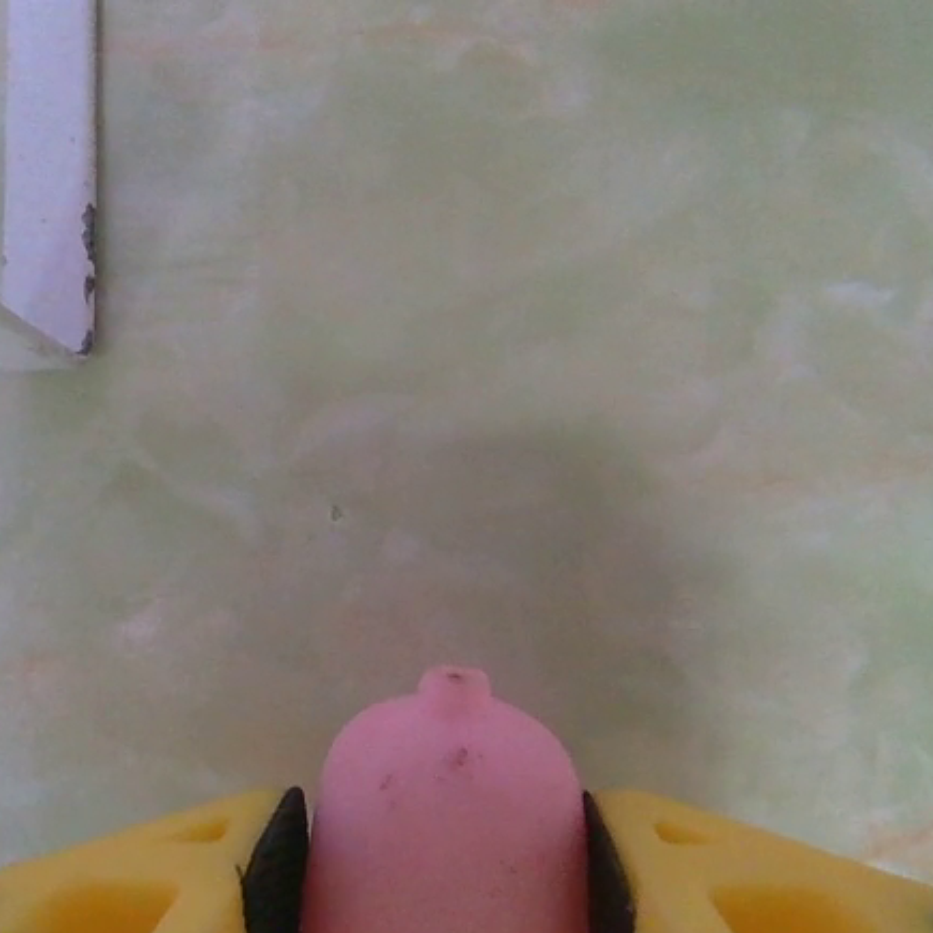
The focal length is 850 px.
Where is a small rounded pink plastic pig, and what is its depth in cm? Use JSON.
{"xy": [447, 891], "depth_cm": 7.8}
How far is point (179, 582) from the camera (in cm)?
10.7
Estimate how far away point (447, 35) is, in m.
0.11
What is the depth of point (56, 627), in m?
0.11
